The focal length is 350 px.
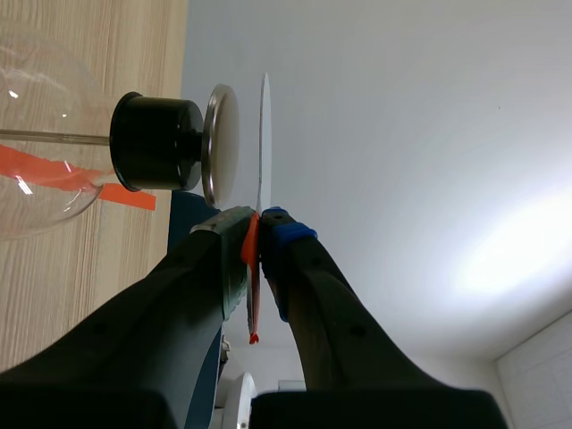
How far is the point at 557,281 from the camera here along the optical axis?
1.705 metres

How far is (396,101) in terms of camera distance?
3.326 feet

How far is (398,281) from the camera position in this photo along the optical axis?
178.5 centimetres

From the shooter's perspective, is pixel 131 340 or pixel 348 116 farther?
pixel 348 116

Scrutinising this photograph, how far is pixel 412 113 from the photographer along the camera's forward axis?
1043 millimetres

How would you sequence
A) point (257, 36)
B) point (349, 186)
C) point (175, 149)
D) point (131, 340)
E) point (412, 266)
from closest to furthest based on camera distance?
point (131, 340) → point (175, 149) → point (257, 36) → point (349, 186) → point (412, 266)

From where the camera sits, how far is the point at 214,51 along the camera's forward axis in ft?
2.997

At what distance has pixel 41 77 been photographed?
0.128 metres

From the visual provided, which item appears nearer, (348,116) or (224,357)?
(348,116)

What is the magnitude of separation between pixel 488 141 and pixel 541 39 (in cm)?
31.7

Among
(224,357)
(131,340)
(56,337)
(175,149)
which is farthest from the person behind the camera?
(224,357)

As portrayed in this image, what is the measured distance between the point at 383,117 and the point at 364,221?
0.487 m

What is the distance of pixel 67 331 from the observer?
29.4 centimetres

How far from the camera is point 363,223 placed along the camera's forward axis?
1.432 meters

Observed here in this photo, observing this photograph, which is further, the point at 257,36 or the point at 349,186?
the point at 349,186

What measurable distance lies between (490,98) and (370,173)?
1.384 feet

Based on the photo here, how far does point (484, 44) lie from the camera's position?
2.894ft

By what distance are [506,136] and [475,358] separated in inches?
80.12

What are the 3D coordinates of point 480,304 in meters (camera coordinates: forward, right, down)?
(1.919, 1.046, 0.509)

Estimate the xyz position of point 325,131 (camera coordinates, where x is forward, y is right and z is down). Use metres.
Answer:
(1.103, 0.108, -0.253)

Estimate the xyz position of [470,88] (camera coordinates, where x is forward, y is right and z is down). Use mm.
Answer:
(974, 504, -350)

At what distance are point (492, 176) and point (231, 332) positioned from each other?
192.5 centimetres

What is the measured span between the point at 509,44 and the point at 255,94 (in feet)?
2.232
